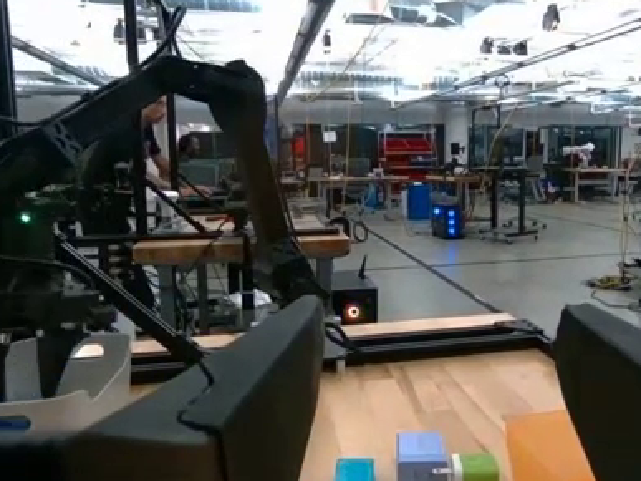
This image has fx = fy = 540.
Prompt: Need depth of point (593,146) from the camera. Tell me briefly.
Response: Measured from the camera, point (593,146) is 18.5 feet away.

Prompt: How much is the distance from point (171,271) to point (535,98)? Tell me briefly.
Response: From point (171,271) to point (535,98) it is 16.2 feet.

Prompt: Give me the depth of point (171,271). Tell me briefly.
Response: The picture puts point (171,271) at a depth of 6.8 feet.

Prompt: What is the depth value of point (535,98)? Tell me briefly.
Response: From the lens, point (535,98) is about 18.7 feet away.

Prompt: Is point (365,126) farther from the camera than point (310,241), or is it the other way around? Use a full sentence.
Response: Between point (365,126) and point (310,241), the object deeper in the scene is point (365,126).

Prompt: Range to point (244,27)? Tell me briefly.
Response: Looking through the camera, point (244,27) is about 17.3 feet away.

Prompt: What is the depth value of point (467,103)? Tell me briefly.
Response: Point (467,103) is at a depth of 19.1 feet.

